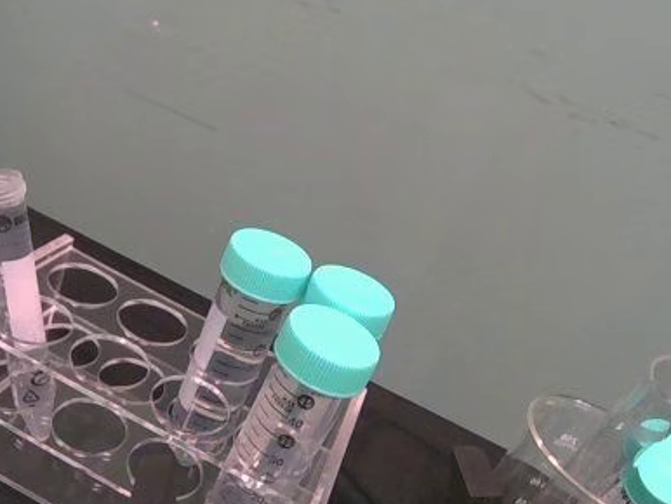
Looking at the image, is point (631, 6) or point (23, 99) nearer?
point (631, 6)

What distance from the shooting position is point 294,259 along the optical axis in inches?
10.39

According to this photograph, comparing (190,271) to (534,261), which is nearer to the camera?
(534,261)

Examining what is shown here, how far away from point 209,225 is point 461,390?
1.191ft

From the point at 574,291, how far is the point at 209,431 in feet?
1.838

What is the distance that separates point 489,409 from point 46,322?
2.174 ft

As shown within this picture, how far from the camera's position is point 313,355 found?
0.773 feet

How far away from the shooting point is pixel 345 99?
2.398ft

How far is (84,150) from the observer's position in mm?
820

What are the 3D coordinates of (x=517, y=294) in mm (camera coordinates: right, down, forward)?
(198, 46, 771)

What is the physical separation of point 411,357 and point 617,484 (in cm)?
56.7

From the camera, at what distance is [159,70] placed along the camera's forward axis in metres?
0.762

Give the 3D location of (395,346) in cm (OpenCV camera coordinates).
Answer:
(7.1, 11.4, 83.7)

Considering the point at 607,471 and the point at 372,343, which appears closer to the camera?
the point at 372,343

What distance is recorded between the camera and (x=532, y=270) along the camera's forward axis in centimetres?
75.5

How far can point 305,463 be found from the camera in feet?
0.855

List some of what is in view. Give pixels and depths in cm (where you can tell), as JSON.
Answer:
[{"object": "test tube", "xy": [9, 277], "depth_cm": 23.8}, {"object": "small glass beaker", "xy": [604, 492]}]

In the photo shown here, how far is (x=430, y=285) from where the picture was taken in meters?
0.794
